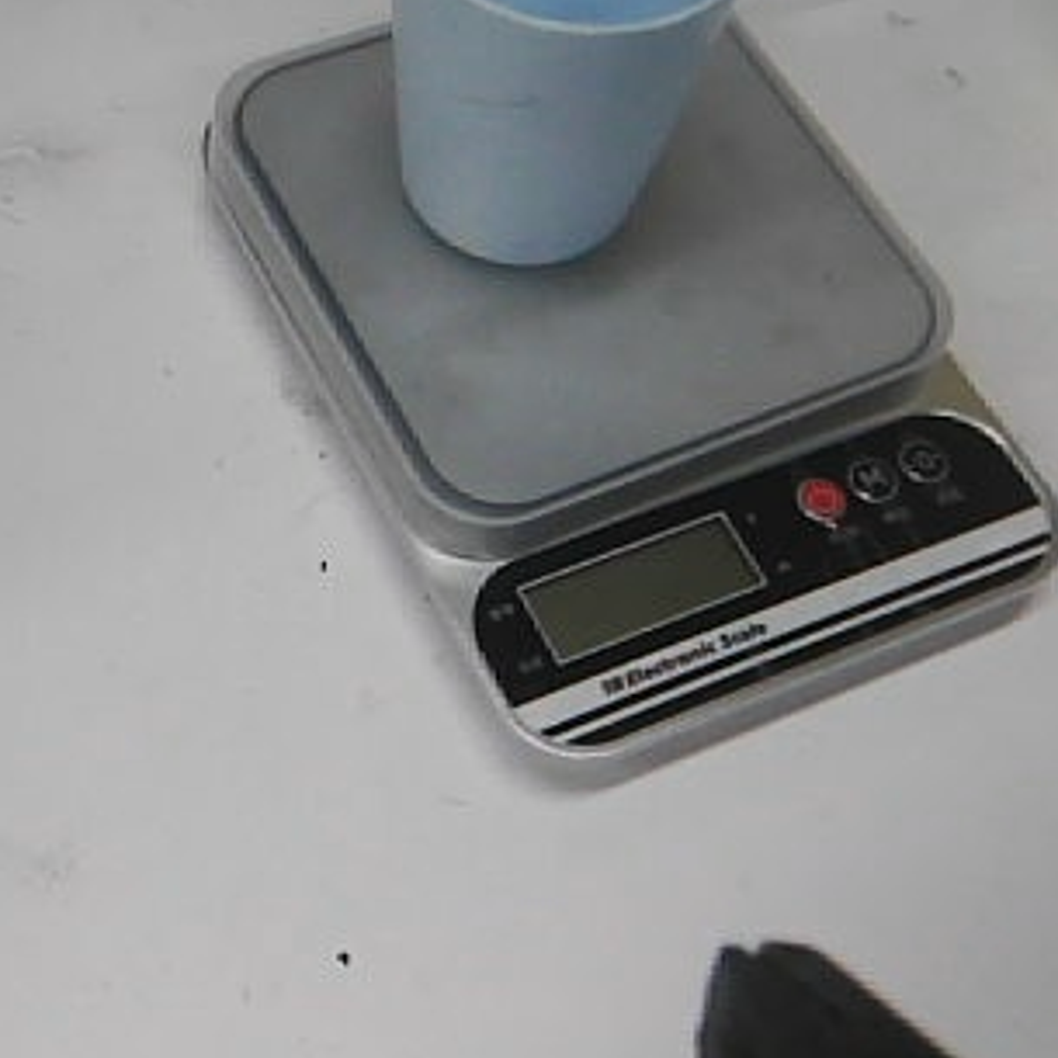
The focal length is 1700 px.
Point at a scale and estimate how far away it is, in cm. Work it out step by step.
Position in the image: (698, 480)
Endpoints: (370, 477), (880, 208)
Span in the image = √((880 - 370)² + (477 - 208)²) = 577 px
Real span ≈ 14.5 cm
Depth = focal length × real span / span in the image = 1700 × 14.5 / 577 = 42.7 cm
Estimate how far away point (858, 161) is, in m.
0.477
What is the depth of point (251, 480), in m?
0.414
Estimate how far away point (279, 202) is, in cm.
40.7
